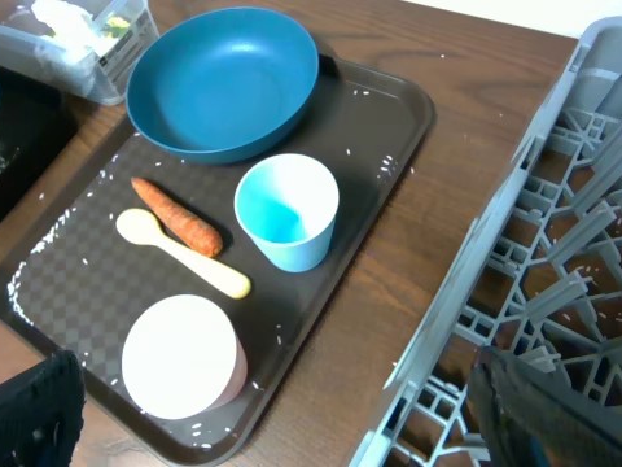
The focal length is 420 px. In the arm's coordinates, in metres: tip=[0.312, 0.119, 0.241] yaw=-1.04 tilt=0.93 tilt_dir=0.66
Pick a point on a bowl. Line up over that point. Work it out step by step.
Bowl: at (223, 79)
Where the gripper would land: (328, 436)
Offset right in the picture ≈ -0.095 m
Offset up in the picture ≈ 0.364 m
Picture right, in the arm's axes = (cos(yaw), sin(yaw)) = (cos(-1.04), sin(-1.04)) = (0.506, -0.862)
Picture up, in the arm's axes = (-sin(yaw), cos(yaw)) = (0.862, 0.506)
Move = offset right × picture right + offset up × picture up = -0.095 × (0.506, -0.862) + 0.364 × (0.862, 0.506) = (0.266, 0.266) m
Goal = tip + move = (0.312, 0.119) + (0.266, 0.266) = (0.578, 0.385) m
Length of the move = √(0.266² + 0.266²) = 0.376 m
Lined up already (within 0.02 m)? 0.376 ≥ 0.02, so no
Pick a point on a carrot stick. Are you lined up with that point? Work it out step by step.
Carrot stick: at (193, 231)
Where the gripper would land: (328, 436)
Offset right in the picture ≈ -0.107 m
Offset up in the picture ≈ 0.164 m
Picture right, in the arm's axes = (cos(yaw), sin(yaw)) = (cos(-1.04), sin(-1.04)) = (0.506, -0.862)
Picture up, in the arm's axes = (-sin(yaw), cos(yaw)) = (0.862, 0.506)
Move = offset right × picture right + offset up × picture up = -0.107 × (0.506, -0.862) + 0.164 × (0.862, 0.506) = (0.087, 0.175) m
Goal = tip + move = (0.312, 0.119) + (0.087, 0.175) = (0.399, 0.294) m
Length of the move = √(0.087² + 0.175²) = 0.195 m
Lined up (within 0.02 m)? 0.195 ≥ 0.02, so no
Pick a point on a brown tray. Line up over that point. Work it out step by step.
Brown tray: at (73, 302)
Where the gripper would land: (328, 436)
Offset right in the picture ≈ -0.229 m
Offset up in the picture ≈ 0.112 m
Picture right, in the arm's axes = (cos(yaw), sin(yaw)) = (cos(-1.04), sin(-1.04)) = (0.506, -0.862)
Picture up, in the arm's axes = (-sin(yaw), cos(yaw)) = (0.862, 0.506)
Move = offset right × picture right + offset up × picture up = -0.229 × (0.506, -0.862) + 0.112 × (0.862, 0.506) = (-0.019, 0.254) m
Goal = tip + move = (0.312, 0.119) + (-0.019, 0.254) = (0.293, 0.373) m
Length of the move = √((-0.019)² + 0.254²) = 0.255 m
Lined up already (within 0.02 m)? 0.255 ≥ 0.02, so no
